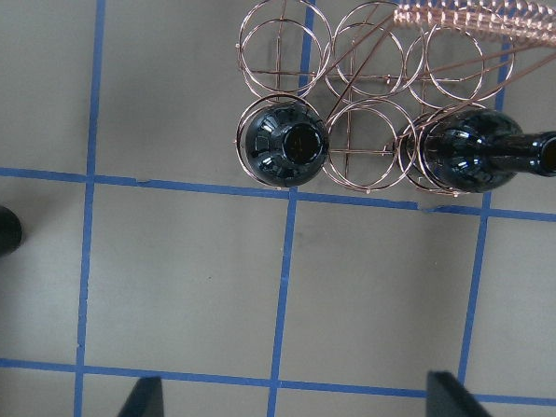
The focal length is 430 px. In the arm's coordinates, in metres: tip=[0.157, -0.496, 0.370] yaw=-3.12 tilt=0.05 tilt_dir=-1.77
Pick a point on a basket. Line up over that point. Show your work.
Basket: pixel (370, 65)
Spot straight below the gripper: (267, 257)
Gap right in the image: about 0.126 m
Gap up in the image: about 0.227 m
Image right, in the arm's axes = (cos(yaw), sin(yaw)) = (cos(-3.12), sin(-3.12)) = (-1.000, -0.022)
Image up, in the arm's axes = (-sin(yaw), cos(yaw)) = (0.022, -1.000)
Move = gap right * image right + gap up * image up = 0.126 * (-1.000, -0.022) + 0.227 * (0.022, -1.000) = (-0.121, -0.230) m
Goal = tip + move = (0.157, -0.496) + (-0.121, -0.230) = (0.036, -0.726) m
Length of the move = sqrt((-0.121)^2 + (-0.230)^2) = 0.260 m
Lined up already (within 0.02 m)? 0.260 >= 0.02, so no
